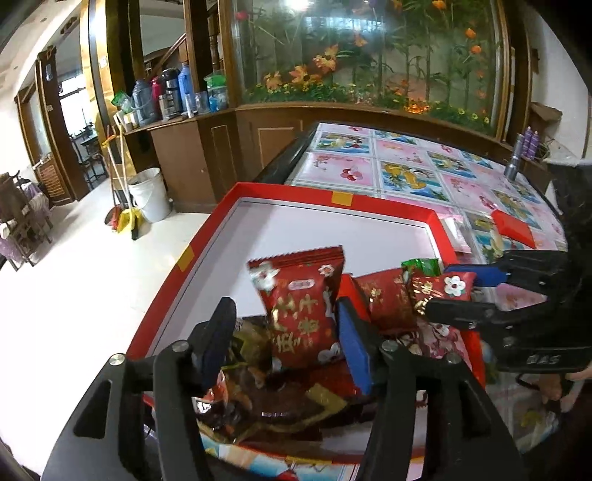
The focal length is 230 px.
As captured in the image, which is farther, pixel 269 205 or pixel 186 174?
pixel 186 174

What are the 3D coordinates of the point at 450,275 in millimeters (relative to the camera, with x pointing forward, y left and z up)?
(137, -124, -25)

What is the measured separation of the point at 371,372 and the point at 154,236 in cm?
171.0

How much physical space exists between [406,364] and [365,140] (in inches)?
22.37

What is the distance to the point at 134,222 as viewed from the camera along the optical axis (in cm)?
150.2

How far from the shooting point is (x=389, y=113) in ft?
3.378

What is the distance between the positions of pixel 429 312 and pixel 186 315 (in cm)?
18.1

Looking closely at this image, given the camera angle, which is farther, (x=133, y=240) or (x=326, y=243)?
(x=133, y=240)

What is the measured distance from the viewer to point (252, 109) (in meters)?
1.188

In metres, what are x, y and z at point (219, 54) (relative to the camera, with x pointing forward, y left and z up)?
(1.027, 0.410, 1.178)

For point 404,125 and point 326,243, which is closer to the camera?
point 326,243

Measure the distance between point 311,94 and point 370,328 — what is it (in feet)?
4.489

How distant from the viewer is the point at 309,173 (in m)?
0.381

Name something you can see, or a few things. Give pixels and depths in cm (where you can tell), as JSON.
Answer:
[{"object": "white floor", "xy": [80, 296]}, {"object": "picture-patterned cover", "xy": [407, 174], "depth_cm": 37.9}, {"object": "red card", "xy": [514, 229]}, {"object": "small metal flashlight", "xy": [513, 168]}]

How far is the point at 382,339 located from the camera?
0.259ft

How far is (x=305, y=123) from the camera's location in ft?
3.905

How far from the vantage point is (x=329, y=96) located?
3.647 feet

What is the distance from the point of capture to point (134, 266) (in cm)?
127.1
